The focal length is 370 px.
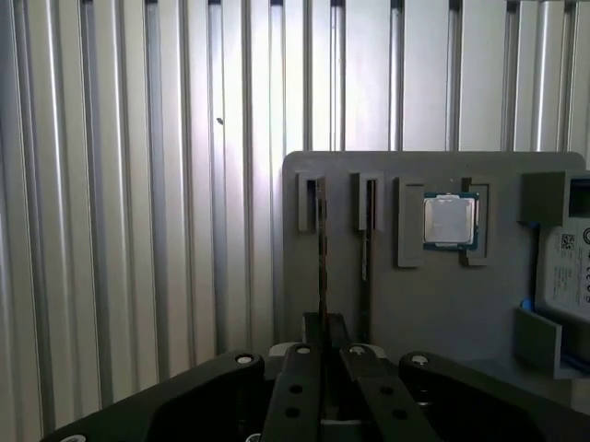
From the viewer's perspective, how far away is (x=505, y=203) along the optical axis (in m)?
0.24

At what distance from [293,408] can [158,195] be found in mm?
189

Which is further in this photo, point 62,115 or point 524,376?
point 524,376

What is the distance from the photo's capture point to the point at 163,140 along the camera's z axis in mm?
234

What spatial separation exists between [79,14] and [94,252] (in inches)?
5.93

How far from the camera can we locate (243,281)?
24.5 centimetres

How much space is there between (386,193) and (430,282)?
6.8cm

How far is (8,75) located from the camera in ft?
0.74

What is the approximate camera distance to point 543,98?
0.24m

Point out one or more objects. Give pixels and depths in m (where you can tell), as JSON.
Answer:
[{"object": "processor", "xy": [450, 221], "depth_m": 0.233}, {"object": "table", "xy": [139, 230], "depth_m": 0.238}, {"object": "ram", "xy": [322, 250]}, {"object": "hard drive", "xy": [564, 275], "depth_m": 0.219}, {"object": "grey tray", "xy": [415, 312], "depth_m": 0.246}]

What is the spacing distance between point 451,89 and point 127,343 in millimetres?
276

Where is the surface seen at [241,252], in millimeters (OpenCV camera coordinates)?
(-36, 18, 243)

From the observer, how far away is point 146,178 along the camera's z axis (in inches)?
9.27

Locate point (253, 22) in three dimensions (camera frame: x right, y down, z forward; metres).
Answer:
(-0.027, -0.130, 0.231)

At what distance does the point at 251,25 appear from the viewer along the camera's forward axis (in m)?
0.23

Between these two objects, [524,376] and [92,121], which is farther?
[524,376]

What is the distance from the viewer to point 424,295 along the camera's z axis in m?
0.24
